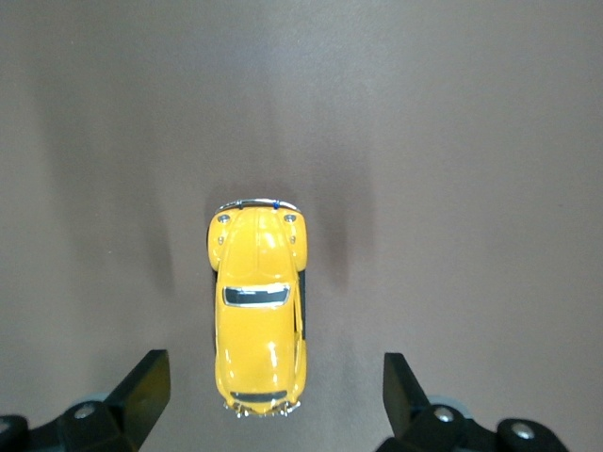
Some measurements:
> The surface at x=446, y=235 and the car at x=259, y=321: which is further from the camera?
The surface at x=446, y=235
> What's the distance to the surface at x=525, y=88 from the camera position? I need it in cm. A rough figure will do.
About 19 centimeters
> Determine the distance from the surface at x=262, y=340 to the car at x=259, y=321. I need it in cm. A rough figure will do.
About 1 centimeter
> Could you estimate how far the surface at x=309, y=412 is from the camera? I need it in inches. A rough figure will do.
About 8 inches
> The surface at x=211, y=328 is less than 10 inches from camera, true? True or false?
True
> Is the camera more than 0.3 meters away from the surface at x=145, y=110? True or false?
False
